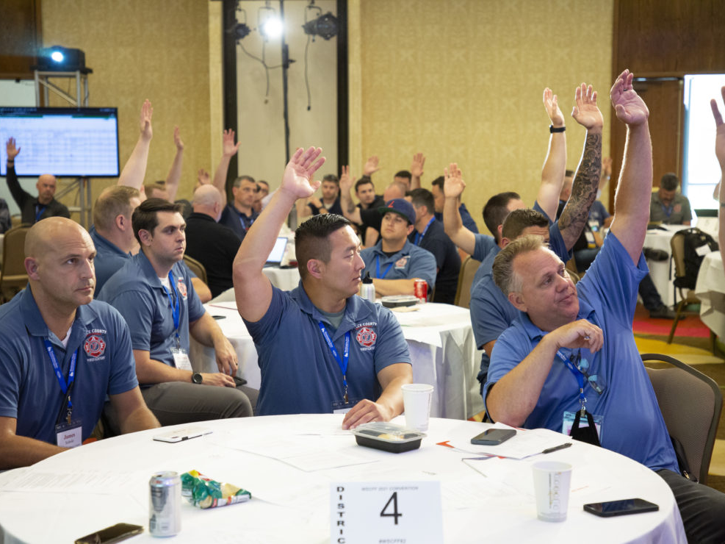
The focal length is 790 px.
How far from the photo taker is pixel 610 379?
240 cm

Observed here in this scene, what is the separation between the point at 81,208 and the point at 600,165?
6.63 m

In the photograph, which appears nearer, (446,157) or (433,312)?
(433,312)

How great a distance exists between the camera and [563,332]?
2.28 meters

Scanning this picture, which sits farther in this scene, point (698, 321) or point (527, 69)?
point (527, 69)

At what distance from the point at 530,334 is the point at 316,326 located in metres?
0.71

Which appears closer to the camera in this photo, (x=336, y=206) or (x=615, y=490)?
(x=615, y=490)

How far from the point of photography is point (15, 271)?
7.27 m

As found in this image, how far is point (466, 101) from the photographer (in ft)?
37.2

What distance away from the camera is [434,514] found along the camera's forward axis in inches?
55.9

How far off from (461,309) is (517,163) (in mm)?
7068

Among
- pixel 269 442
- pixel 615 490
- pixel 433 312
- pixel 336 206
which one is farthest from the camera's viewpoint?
pixel 336 206

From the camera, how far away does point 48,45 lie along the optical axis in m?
11.0

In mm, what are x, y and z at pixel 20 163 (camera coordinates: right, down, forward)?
(-3864, -1223, 8852)

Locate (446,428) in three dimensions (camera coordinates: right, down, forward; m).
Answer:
(0.24, 0.44, 2.23)

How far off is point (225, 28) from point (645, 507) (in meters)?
9.82

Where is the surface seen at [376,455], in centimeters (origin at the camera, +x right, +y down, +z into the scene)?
(3, 46, 199)

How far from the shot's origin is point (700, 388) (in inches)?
95.4

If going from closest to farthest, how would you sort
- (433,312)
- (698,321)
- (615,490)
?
1. (615,490)
2. (433,312)
3. (698,321)

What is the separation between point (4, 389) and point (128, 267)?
1.24 meters

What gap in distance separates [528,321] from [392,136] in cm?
901

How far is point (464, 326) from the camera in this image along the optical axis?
13.5 ft

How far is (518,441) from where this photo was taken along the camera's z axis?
2074mm
